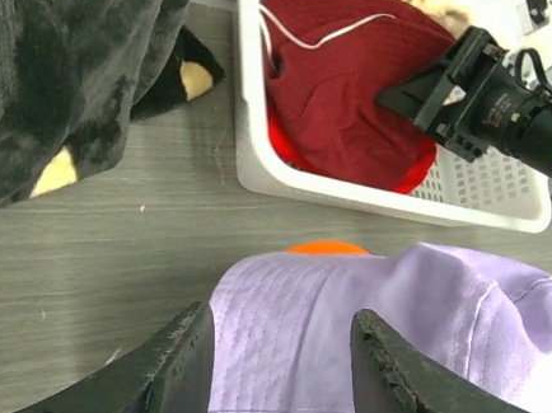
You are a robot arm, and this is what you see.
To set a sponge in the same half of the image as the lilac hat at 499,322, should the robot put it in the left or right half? Right
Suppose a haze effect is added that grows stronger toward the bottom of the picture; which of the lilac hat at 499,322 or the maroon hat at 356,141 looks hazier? The lilac hat
